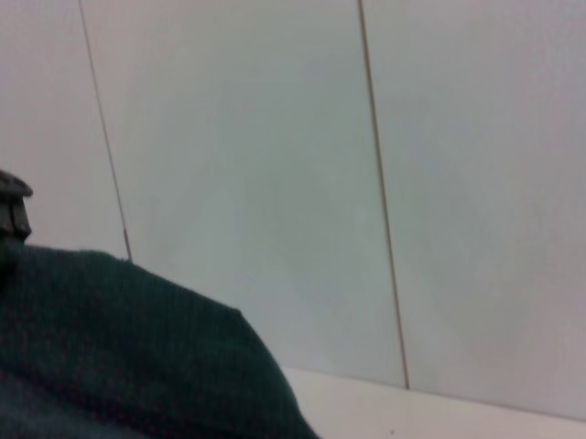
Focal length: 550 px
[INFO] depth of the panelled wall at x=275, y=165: 48.5 cm
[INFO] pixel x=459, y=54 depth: 37.8 cm
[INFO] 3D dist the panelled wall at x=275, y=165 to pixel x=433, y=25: 17.5 cm
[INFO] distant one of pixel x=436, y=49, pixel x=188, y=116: pixel x=188, y=116
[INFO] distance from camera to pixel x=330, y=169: 45.4 cm
